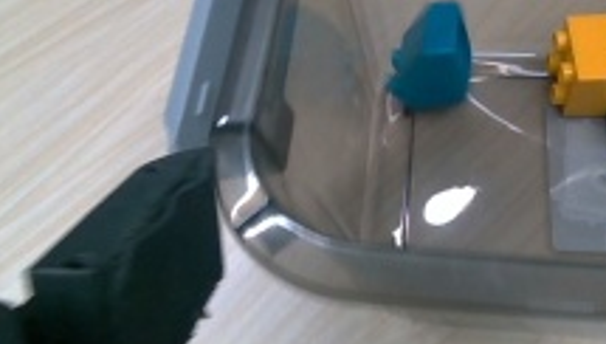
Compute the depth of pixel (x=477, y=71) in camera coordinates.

0.276 m.

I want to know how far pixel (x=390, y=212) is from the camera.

0.256 m.

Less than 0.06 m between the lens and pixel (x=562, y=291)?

No.

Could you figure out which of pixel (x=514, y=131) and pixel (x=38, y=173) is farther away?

Pixel (x=38, y=173).

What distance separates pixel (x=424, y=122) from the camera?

0.272 m.

